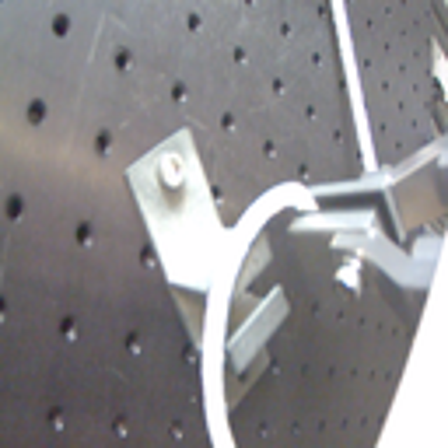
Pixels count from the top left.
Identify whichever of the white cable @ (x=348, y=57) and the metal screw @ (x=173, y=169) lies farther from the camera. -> The white cable
